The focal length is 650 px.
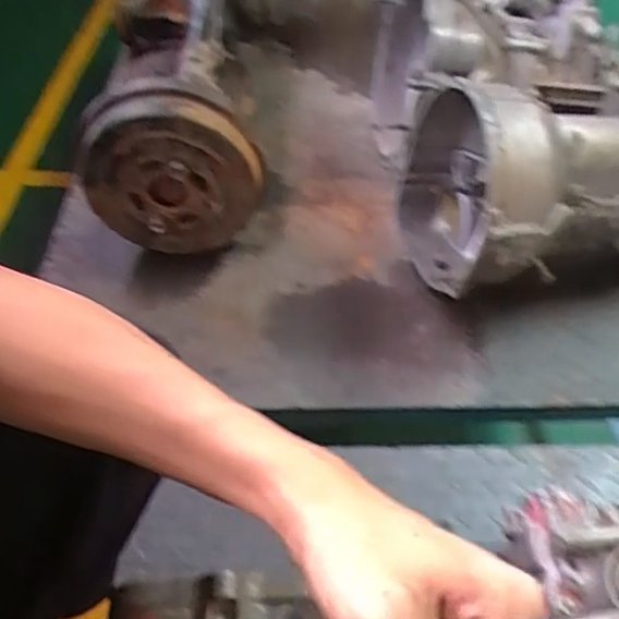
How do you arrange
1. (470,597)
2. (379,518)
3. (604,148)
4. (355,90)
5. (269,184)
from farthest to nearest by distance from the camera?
(355,90) → (269,184) → (604,148) → (379,518) → (470,597)

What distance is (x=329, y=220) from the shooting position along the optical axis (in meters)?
1.07

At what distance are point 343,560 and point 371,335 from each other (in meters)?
0.64

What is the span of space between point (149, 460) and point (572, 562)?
421 millimetres

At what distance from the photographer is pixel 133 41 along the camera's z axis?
142.4 centimetres

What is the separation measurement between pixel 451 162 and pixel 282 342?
36.8cm

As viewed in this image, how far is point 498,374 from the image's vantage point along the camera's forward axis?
0.83m

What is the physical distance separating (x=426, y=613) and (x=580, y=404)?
2.218 feet

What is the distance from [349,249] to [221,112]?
30.6cm

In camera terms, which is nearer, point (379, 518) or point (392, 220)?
point (379, 518)

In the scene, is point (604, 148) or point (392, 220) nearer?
point (604, 148)

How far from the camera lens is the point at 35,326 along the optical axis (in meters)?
0.33

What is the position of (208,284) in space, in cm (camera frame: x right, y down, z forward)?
(-14.6, -3.5, 93.3)

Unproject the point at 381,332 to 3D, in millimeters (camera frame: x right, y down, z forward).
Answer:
(98, 32, 875)

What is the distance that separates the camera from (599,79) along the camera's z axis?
3.385ft

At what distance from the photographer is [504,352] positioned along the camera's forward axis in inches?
34.22

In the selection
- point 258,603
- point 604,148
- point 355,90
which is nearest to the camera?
point 258,603

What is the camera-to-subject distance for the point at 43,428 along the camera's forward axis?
341 mm

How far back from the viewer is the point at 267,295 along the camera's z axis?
91.3cm

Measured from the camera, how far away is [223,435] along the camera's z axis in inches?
11.48

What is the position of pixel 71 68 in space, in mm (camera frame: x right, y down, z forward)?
(-703, -713, 1907)

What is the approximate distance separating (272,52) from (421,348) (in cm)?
83.5

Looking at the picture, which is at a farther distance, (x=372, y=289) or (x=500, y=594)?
(x=372, y=289)
